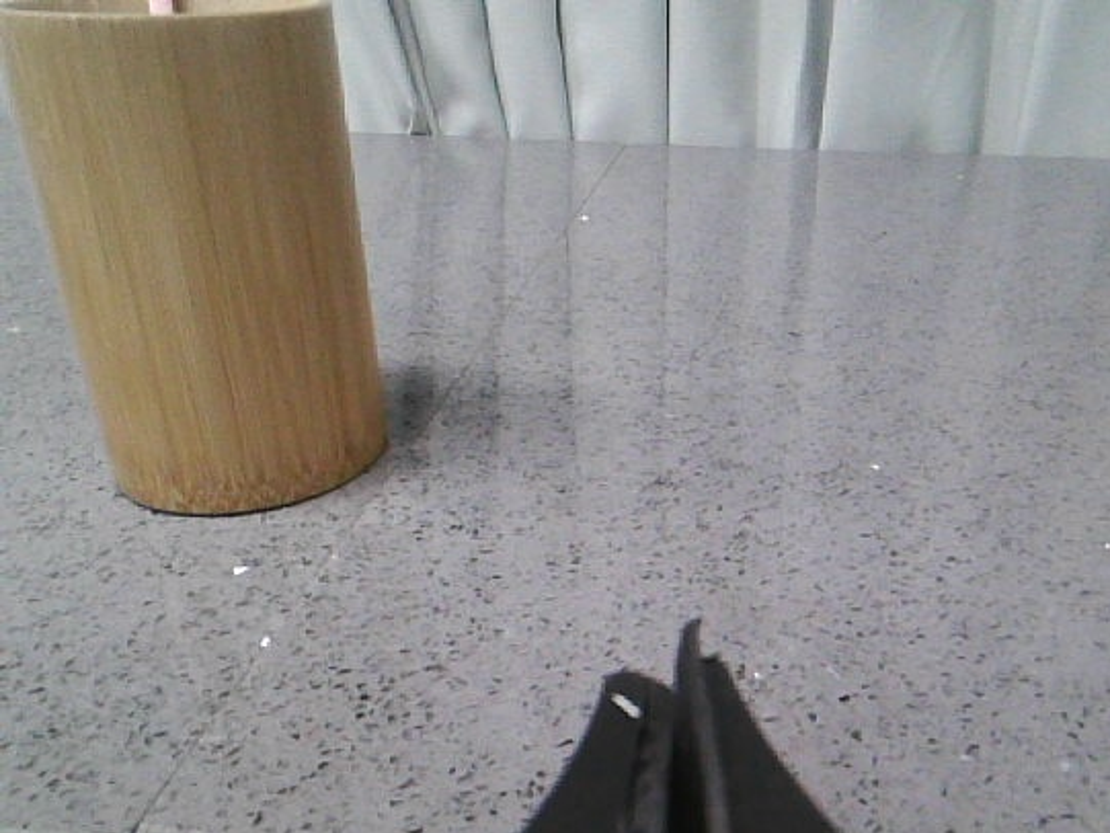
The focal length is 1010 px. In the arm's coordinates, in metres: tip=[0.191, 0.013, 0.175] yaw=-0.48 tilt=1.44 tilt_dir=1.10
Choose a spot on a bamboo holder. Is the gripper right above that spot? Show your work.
Bamboo holder: at (185, 134)
Going straight down, the gripper lands: below the image
Error right in the image ≈ -0.112 m
Error up in the image ≈ 0.159 m
Image right, in the arm's axes = (cos(yaw), sin(yaw)) = (cos(-0.48), sin(-0.48)) = (0.887, -0.462)
Image up, in the arm's axes = (-sin(yaw), cos(yaw)) = (0.462, 0.887)
Move = error right × image right + error up × image up = -0.112 × (0.887, -0.462) + 0.159 × (0.462, 0.887) = (-0.026, 0.193) m
New position = tip + move = (0.191, 0.013) + (-0.026, 0.193) = (0.165, 0.206) m
Length of the move = √((-0.026)² + 0.193²) = 0.195 m
Lined up (within 0.02 m)? 0.195 ≥ 0.02, so no
